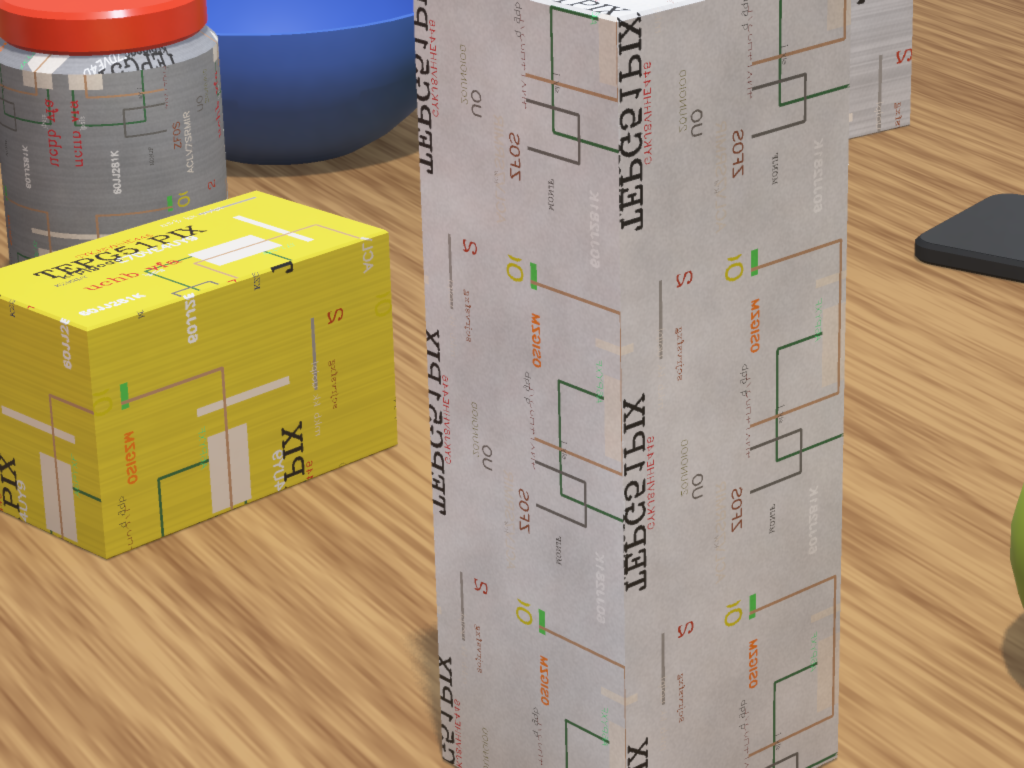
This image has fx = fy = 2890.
Q: Of the two, the surface at (343,116) and the box at (191,368), which one is farther back?
A: the surface at (343,116)
Q: Would you say the surface at (236,93) lies more than 300 cm from where the camera is? Reply YES or NO.
A: NO
Q: Tell me the distance between the jar at (106,118) and the box at (191,368). A rough figure will do.
A: about 16 cm
Q: How far does the surface at (343,116) sit from the surface at (177,413)? A rough figure will do.
A: about 34 cm
Q: What's nearer the camera in this picture, the surface at (177,413) or the jar at (106,118)?
A: the surface at (177,413)
Q: the depth at the surface at (1013,16)? A rough figure will do.
A: about 140 cm
Q: From the camera, how far is the surface at (156,395)? A rough figure will do.
A: about 84 cm
Q: Is it more than 40 cm from the camera to the surface at (93,74)? Reply YES or NO.
A: YES
